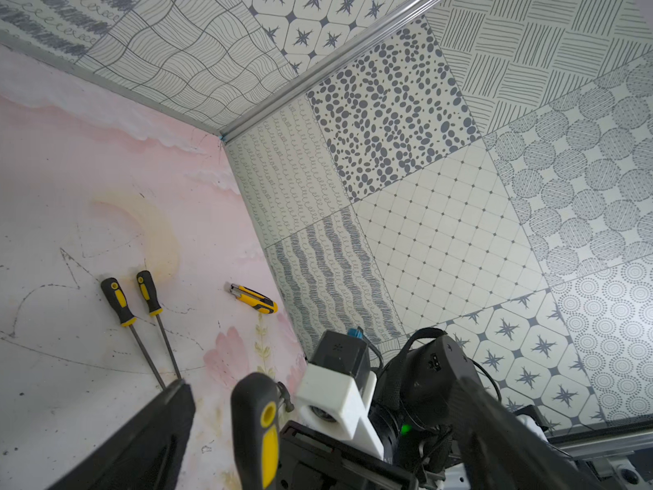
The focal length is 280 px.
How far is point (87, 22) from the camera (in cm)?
41.0
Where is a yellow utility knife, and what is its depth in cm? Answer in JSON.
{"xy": [244, 295], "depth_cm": 58.4}
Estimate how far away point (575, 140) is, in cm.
58.3
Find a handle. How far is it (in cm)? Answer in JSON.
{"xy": [255, 393], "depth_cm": 9.9}
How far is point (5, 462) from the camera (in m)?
0.234
